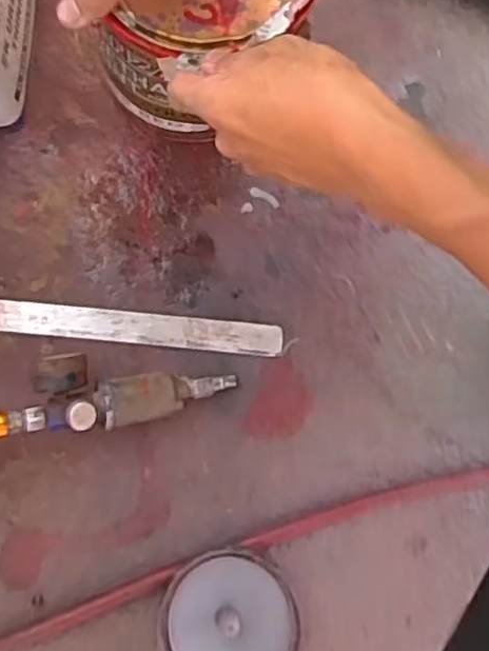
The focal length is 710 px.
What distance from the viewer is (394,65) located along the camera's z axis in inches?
25.27

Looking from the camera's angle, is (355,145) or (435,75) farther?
(435,75)

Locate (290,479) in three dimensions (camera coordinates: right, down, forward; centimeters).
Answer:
(3.6, 11.8, 63.1)

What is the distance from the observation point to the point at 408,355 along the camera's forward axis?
64.7cm

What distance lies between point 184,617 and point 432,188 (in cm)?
43.4

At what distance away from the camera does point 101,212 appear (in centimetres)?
61.2

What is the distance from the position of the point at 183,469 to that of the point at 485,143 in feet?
1.292

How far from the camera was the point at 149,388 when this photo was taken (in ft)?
1.888

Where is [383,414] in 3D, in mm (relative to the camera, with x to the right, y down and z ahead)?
(116, 67, 643)

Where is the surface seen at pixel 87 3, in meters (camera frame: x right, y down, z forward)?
(-0.091, -0.187, 0.377)

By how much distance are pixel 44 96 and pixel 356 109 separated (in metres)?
0.384

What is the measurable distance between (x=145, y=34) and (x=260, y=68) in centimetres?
11.2

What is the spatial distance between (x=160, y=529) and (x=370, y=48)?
461 mm

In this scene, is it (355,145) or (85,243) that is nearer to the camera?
(355,145)

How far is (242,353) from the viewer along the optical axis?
2.052ft

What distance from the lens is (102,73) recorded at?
0.607m

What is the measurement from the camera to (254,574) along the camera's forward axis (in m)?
0.627

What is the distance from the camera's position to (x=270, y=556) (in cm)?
62.8

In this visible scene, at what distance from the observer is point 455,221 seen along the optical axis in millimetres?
309

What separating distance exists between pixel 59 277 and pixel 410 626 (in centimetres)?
40.0
